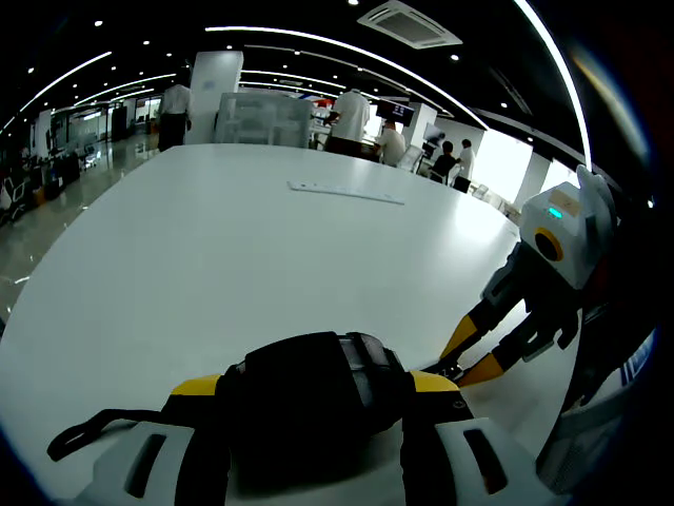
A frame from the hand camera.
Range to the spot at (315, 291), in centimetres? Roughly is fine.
21 cm
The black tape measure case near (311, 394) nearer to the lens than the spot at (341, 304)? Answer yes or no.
yes
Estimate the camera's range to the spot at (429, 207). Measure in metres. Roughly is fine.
0.53 m
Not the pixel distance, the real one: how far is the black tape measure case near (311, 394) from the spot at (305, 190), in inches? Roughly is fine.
15 in
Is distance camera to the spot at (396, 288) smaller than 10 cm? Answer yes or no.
no
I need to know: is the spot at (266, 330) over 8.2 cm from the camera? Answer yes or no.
yes
